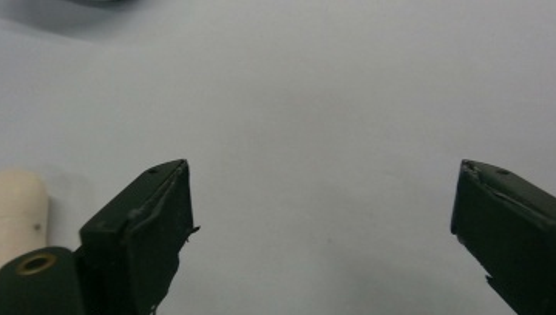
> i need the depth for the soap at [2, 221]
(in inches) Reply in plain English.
From the lens, the soap at [2, 221] is about 5.2 in away.
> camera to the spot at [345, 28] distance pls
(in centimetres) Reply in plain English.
Along the camera's viewing axis, the spot at [345, 28] is 22.0 cm out.
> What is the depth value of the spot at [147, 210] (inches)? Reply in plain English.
The camera is separated from the spot at [147, 210] by 2.8 in.
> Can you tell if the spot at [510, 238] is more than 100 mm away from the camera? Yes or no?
no
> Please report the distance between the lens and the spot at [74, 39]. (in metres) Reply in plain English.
Relative to the camera, the spot at [74, 39] sits at a depth of 0.234 m.
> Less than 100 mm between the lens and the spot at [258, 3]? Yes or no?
no
